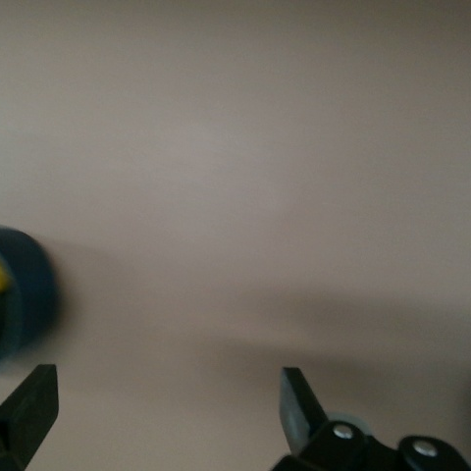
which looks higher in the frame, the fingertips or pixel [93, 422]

The fingertips

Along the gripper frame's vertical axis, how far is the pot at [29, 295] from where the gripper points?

Down: 0.032 m

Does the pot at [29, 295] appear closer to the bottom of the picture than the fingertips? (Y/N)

N

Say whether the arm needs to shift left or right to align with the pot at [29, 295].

Left

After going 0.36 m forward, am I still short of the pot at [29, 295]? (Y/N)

N

